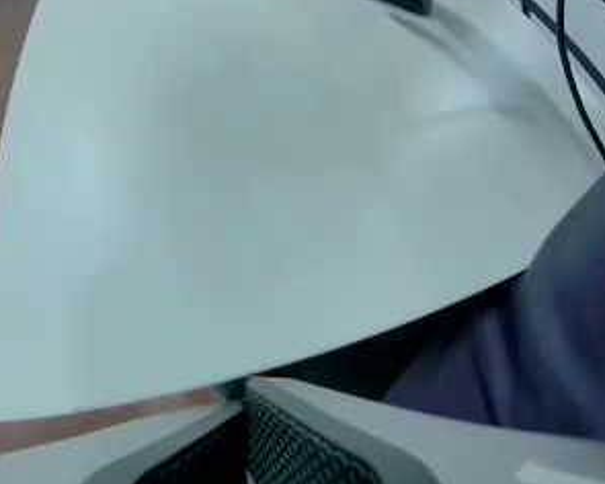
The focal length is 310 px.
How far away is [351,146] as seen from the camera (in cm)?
16.2

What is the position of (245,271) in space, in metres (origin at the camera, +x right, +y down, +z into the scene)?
(-0.022, 0.012, 0.117)

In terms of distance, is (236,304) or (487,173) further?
(487,173)

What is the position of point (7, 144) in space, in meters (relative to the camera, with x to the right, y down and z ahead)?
(-0.131, -0.045, 0.097)

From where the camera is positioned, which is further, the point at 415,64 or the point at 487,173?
the point at 415,64

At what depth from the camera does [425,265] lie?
150 millimetres

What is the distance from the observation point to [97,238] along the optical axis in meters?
0.10

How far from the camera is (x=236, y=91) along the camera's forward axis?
15.1 cm

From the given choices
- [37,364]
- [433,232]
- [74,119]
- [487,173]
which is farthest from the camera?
[487,173]

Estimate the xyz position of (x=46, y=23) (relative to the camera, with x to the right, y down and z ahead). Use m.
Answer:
(-0.155, -0.142, 0.128)

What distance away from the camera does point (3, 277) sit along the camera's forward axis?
81mm

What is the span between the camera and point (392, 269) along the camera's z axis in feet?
0.47

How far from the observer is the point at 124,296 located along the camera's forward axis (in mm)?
97

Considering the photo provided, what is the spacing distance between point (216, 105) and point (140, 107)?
38 millimetres

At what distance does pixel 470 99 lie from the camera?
0.764 feet

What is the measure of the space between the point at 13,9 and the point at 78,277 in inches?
83.91

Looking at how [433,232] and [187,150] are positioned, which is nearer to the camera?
[187,150]

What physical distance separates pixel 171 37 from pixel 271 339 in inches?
6.94

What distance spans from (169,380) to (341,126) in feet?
0.49

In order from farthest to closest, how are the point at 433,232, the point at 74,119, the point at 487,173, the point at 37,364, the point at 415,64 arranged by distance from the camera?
the point at 415,64
the point at 487,173
the point at 433,232
the point at 74,119
the point at 37,364

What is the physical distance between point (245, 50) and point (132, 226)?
5.14 inches

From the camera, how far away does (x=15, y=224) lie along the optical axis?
0.09 metres

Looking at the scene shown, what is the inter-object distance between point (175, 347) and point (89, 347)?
0.03 metres
